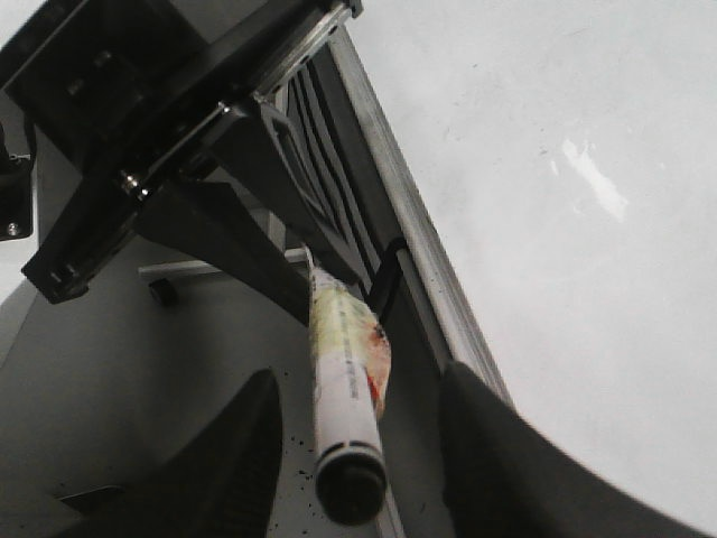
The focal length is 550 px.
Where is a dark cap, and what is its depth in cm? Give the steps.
Location: (350, 485)
Endpoints: (316, 489), (384, 489)
Span in pixels = 384 − 316 = 68 px
True span ≈ 1.3 cm
Depth = focal length × true span ÷ span in pixels = 550 × 1.3 ÷ 68 = 10.5 cm
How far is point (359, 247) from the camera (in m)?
0.57
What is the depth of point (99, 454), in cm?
106.7
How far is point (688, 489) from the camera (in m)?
0.21
